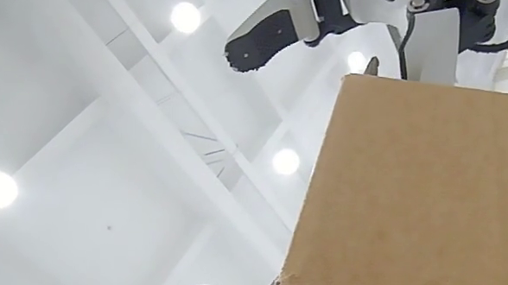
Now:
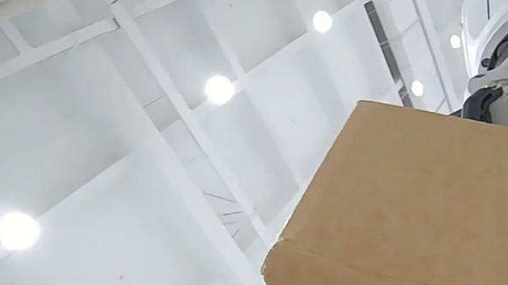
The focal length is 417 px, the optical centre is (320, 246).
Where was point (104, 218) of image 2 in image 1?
[82, 168]
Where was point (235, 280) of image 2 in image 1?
[225, 220]
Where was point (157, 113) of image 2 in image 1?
[122, 51]
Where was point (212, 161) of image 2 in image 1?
[188, 98]
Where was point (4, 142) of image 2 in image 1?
out of view
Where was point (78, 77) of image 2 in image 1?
[31, 17]
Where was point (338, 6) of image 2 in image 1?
out of view
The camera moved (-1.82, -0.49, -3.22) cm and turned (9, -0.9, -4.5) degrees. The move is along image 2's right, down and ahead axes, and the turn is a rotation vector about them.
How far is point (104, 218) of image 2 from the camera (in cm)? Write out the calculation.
Same point in image 1: (82, 168)
Lens distortion: small
Corrected for the turn = (82, 168) rotated by (-9, 0.9, 4.5) degrees = (99, 217)
Shift in x = 99 - 104 = -5 px, too small to triangulate
Estimated depth ≈ 347.0 cm
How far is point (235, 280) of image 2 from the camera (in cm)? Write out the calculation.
Same point in image 1: (225, 220)
Lens distortion: small
Corrected for the turn = (225, 220) rotated by (-9, 0.9, 4.5) degrees = (232, 278)
Shift in x = 232 - 235 = -3 px, too small to triangulate
Estimated depth ≈ 413.1 cm
